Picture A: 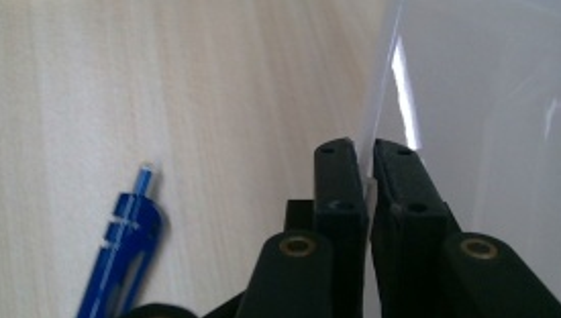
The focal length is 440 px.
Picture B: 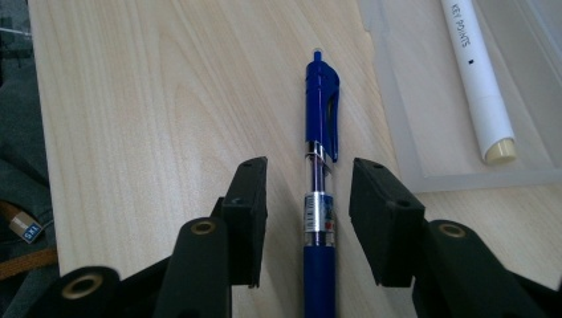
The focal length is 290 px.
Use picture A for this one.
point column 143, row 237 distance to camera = 14.3 cm.
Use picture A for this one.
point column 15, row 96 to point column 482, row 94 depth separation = 4.3 cm.
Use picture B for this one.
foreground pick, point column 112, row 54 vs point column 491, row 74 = Point column 491, row 74.
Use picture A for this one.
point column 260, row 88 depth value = 16.8 cm.
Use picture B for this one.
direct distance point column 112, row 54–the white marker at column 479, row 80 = 18.6 cm.
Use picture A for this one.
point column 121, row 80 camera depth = 16.4 cm.
